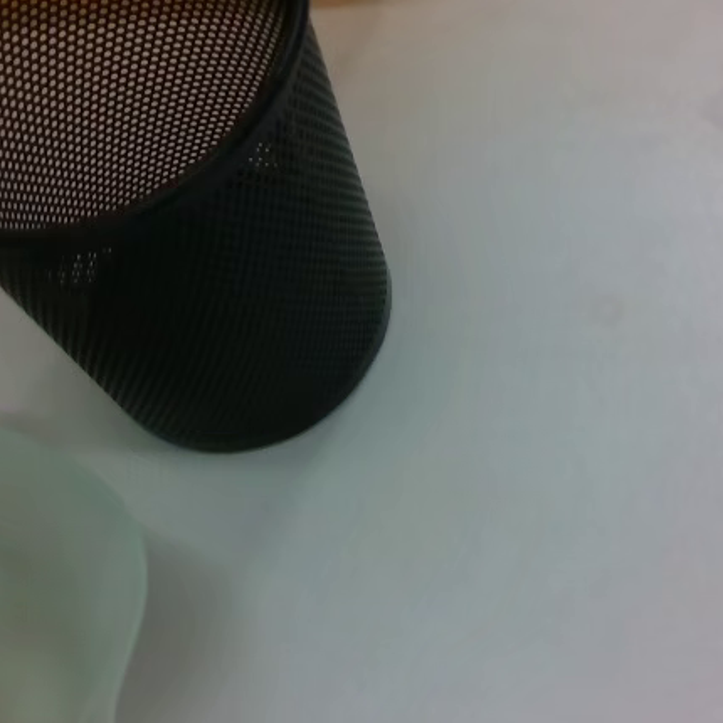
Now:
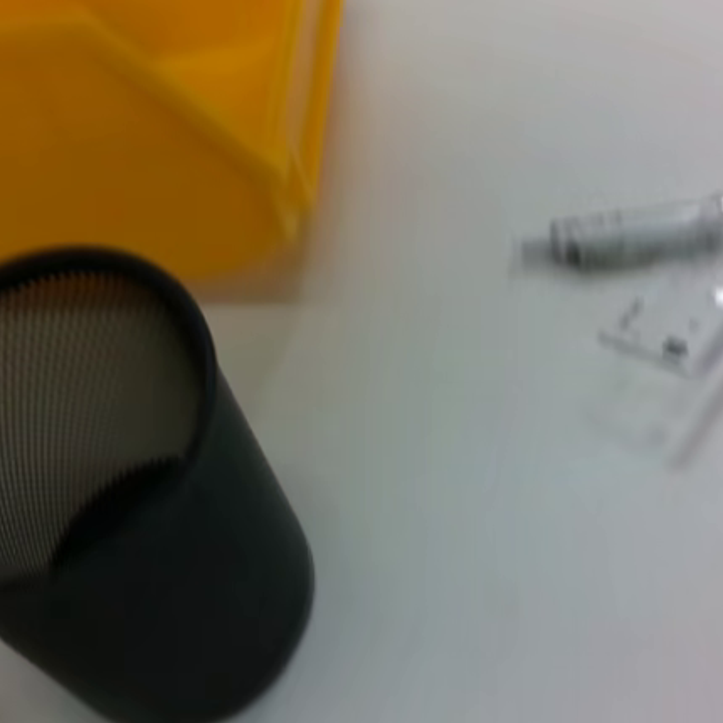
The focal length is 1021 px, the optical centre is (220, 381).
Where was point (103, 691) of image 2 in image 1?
[161, 395]
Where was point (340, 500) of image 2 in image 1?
[421, 216]
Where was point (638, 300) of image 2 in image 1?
out of view
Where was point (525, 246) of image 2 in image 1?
out of view
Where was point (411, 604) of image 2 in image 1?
[497, 322]
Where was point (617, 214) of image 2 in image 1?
out of view
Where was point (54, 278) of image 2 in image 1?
out of view
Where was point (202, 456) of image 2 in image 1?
[283, 94]
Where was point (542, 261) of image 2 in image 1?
out of view
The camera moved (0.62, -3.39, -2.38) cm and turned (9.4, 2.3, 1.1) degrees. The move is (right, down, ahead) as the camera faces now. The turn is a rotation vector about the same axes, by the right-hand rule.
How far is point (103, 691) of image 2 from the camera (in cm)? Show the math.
In image 1: (161, 395)
Lens distortion: small
Without the rotation = (161, 395) rotated by (-9.4, -2.3, -1.1) degrees = (120, 566)
Shift in y = 566 − 691 = -125 px
Pixels from centre = 566 − 381 = 185 px
Depth = (focal length × move down − pixels from centre × move ahead) ÷ shift = (1021 × (-3.39) − 185 × (-2.38)) ÷ (-125) = (-3461.19 − (-440.3)) ÷ (-125) = -3020.89 ÷ (-125) = 24.2 cm
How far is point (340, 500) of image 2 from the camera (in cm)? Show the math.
In image 1: (421, 216)
Lens distortion: small
Without the rotation = (421, 216) rotated by (-9.4, -2.3, -1.1) degrees = (375, 382)
Shift in y = 382 − 500 = -118 px
Pixels from centre = 382 − 381 = 1 px
Depth = (focal length × move down − pixels from centre × move ahead) ÷ shift = (1021 × (-3.39) − 1 × (-2.38)) ÷ (-118) = (-3461.19 − (-2.38)) ÷ (-118) = -3458.81 ÷ (-118) = 29.3 cm
